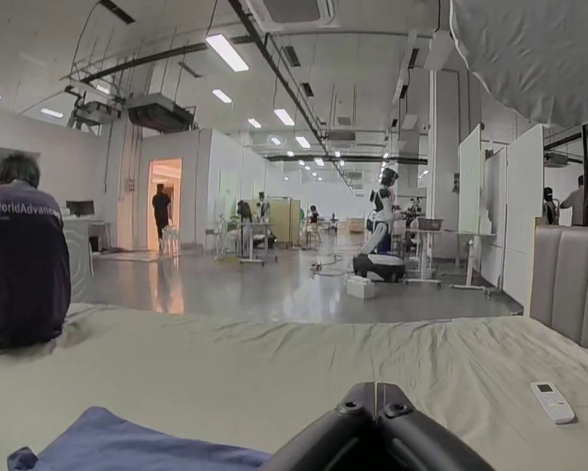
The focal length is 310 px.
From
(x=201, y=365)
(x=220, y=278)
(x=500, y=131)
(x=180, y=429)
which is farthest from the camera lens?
(x=500, y=131)

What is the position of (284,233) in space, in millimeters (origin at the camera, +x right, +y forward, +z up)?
(-242, 7526, 54)

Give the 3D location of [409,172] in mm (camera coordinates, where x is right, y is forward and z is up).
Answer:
(2723, 6994, 1566)

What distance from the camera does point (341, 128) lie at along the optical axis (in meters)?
7.934

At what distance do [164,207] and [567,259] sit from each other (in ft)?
26.165

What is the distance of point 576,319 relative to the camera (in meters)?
0.585

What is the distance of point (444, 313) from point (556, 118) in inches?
82.43

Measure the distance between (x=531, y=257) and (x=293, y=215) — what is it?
671.2cm

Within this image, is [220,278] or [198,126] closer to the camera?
[220,278]

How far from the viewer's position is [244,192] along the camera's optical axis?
8.019 m

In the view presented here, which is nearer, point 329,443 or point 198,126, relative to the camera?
point 329,443

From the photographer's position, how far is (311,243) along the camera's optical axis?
7.458m

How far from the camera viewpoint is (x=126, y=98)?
6702 millimetres

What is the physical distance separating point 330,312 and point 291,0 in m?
3.368

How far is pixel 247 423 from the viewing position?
1.578ft

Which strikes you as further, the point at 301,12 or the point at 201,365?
the point at 301,12

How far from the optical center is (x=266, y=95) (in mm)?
7599

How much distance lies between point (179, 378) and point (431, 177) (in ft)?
19.345

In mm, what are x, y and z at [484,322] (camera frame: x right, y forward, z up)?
(642, 887, -304)

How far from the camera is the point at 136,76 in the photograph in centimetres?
664.4

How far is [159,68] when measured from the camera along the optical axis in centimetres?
669.2

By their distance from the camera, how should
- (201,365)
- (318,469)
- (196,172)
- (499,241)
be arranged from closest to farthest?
(318,469)
(201,365)
(499,241)
(196,172)

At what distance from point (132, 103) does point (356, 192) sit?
5.900 meters
